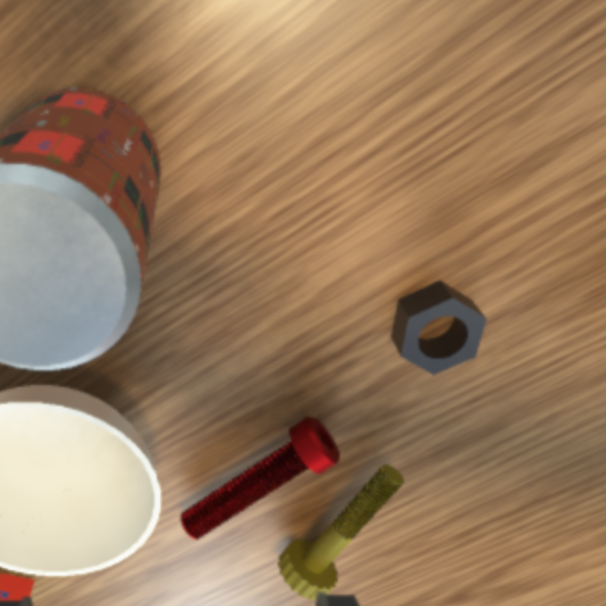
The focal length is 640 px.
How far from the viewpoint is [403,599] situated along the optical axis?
455mm

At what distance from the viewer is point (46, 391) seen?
0.293 meters

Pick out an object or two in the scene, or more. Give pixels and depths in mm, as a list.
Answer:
- bowl (42, 482): 357 mm
- nut (444, 344): 345 mm
- can (44, 233): 172 mm
- bolt (265, 476): 356 mm

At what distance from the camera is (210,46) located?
0.890 feet

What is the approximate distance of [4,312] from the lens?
18.1 centimetres

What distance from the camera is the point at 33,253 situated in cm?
17.4

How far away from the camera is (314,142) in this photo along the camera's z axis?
29.6 centimetres

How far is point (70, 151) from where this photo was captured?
7.38 inches

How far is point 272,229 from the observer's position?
31.2 centimetres
